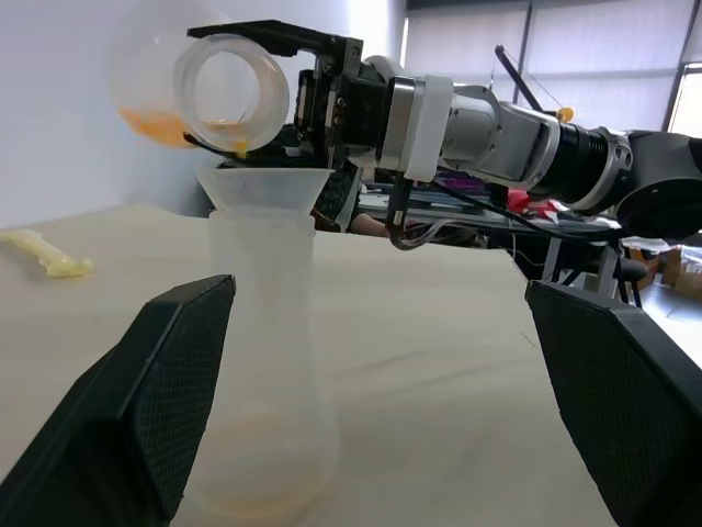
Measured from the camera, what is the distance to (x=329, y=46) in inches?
8.78

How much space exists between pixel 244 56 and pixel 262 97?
2.0 cm

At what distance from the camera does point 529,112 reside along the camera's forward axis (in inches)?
11.09

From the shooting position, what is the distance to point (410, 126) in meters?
0.24

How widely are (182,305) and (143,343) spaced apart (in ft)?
0.03

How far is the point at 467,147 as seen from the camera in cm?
26.9

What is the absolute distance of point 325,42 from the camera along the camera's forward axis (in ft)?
0.73

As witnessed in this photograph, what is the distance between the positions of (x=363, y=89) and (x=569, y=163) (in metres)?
0.16

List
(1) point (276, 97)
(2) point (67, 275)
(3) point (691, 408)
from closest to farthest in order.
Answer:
(3) point (691, 408) < (1) point (276, 97) < (2) point (67, 275)

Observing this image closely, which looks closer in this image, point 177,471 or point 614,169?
point 177,471

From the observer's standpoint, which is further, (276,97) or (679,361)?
(276,97)

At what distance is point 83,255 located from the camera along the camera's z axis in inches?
20.89

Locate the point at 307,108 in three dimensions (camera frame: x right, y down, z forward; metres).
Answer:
(-0.023, -0.087, 0.237)

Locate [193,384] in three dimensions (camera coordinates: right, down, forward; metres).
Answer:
(-0.027, 0.021, 0.075)

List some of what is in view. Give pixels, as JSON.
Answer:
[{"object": "funnel", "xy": [268, 188]}, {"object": "bottle", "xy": [268, 373]}]

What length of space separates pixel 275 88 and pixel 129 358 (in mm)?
183

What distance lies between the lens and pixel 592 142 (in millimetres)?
293

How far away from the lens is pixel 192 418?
0.245 feet
